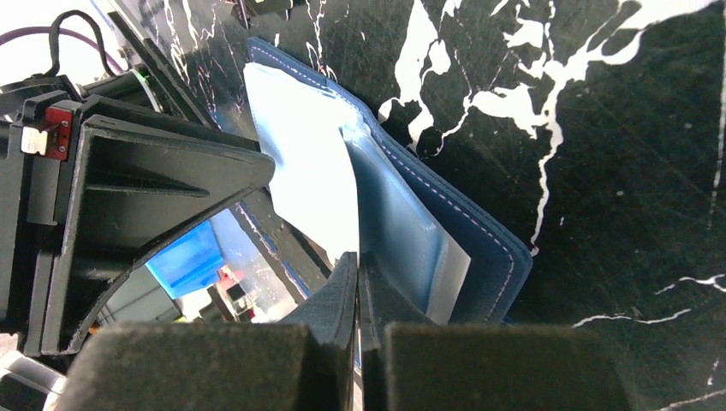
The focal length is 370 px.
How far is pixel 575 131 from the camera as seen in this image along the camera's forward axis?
8.2cm

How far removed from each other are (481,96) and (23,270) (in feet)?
0.586

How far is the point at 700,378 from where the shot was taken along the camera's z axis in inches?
3.47

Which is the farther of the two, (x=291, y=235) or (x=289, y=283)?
(x=289, y=283)

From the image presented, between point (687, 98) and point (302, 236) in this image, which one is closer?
point (687, 98)

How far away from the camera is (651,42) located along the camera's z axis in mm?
64

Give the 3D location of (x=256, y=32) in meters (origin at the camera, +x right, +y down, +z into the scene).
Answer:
(-0.050, -0.082, 0.171)

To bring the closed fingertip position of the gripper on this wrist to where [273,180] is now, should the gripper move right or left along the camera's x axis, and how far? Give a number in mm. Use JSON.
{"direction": "left", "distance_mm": 49}

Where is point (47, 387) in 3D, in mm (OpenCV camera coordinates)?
(-156, 88, 181)

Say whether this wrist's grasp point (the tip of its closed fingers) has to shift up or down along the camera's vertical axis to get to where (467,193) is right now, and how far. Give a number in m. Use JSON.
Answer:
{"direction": "up", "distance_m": 0.024}

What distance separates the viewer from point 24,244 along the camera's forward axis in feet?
0.462

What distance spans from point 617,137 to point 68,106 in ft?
0.606

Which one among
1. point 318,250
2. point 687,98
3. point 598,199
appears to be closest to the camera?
point 687,98

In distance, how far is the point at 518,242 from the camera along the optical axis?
111mm

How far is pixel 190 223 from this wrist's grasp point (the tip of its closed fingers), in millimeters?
85

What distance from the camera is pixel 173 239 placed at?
17.2cm

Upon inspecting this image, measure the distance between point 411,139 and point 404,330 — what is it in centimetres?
9.9

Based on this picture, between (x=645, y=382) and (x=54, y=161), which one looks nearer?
(x=645, y=382)

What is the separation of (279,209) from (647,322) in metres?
0.182

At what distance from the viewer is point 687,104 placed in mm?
64

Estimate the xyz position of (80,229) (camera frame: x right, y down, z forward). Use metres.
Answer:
(-0.114, 0.008, 0.148)

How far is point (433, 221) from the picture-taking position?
4.89 inches

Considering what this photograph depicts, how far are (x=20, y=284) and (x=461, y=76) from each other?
7.10 inches

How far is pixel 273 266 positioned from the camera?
38.8 cm

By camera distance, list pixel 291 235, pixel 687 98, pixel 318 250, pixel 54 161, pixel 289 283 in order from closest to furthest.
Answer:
pixel 687 98, pixel 54 161, pixel 318 250, pixel 291 235, pixel 289 283

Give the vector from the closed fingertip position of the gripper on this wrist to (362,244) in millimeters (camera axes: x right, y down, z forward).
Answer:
(1, -4, 6)

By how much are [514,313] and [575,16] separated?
0.310ft
